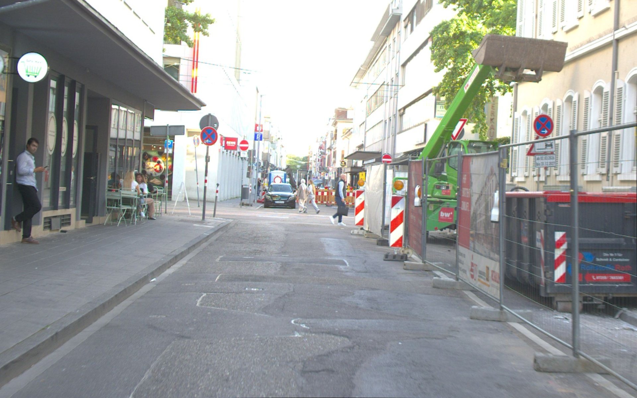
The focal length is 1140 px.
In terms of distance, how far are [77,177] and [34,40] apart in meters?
4.88

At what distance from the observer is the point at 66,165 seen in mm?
22420

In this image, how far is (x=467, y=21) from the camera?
52381 mm

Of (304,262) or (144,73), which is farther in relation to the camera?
(144,73)

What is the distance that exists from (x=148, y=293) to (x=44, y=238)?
19.6 ft

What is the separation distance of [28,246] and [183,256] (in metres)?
2.77

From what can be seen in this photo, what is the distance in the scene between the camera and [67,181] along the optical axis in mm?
22590

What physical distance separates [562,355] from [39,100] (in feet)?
39.4

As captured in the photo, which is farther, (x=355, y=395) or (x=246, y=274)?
(x=246, y=274)

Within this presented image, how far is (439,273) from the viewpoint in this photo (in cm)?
1988

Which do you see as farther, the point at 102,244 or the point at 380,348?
the point at 102,244

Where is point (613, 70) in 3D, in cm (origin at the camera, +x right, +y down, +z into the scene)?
(678, -282, 2597)

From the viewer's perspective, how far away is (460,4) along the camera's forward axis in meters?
56.2

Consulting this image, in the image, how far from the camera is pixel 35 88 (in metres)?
19.7

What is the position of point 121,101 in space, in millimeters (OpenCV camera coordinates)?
(-4854, -2325, 28380)

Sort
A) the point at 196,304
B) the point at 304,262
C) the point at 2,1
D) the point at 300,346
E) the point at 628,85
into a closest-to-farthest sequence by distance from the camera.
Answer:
the point at 300,346, the point at 196,304, the point at 2,1, the point at 304,262, the point at 628,85

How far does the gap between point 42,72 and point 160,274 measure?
167 inches

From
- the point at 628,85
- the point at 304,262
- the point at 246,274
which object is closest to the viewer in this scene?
the point at 246,274

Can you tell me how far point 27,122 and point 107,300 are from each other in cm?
729

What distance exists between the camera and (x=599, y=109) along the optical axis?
2692cm

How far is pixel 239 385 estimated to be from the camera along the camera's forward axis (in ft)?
27.5

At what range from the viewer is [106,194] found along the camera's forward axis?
28.0m

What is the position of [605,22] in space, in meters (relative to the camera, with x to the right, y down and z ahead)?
(6.83, -4.05, 26.86)
